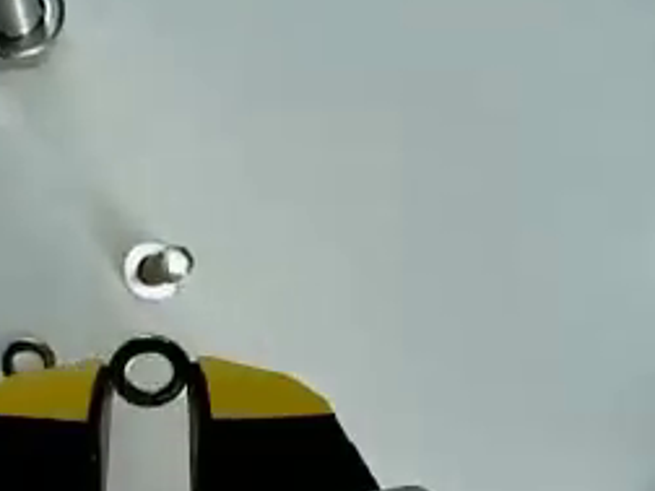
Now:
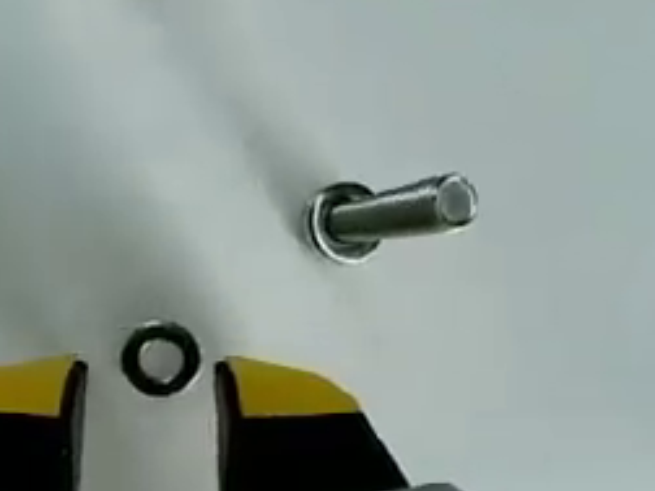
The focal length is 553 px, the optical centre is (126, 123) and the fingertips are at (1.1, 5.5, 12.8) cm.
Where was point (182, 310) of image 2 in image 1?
[58, 333]
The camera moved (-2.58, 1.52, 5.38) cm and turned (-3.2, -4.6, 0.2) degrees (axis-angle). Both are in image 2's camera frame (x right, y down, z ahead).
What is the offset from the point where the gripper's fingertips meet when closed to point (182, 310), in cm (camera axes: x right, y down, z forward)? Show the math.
In image 1: (58, 333)
Lens distortion: too large to triangulate
Depth by eye ≈ 13.2 cm
Right of the camera ≈ 1.4 cm
Down from the camera ≈ 4.7 cm
From the fingertips = (right, down, depth) − fingertips = (1.4, 4.7, 13.2) − (1.1, 5.5, 12.8) = (0.3, -0.8, 0.4) cm
Is that point where the fingertips would close? yes
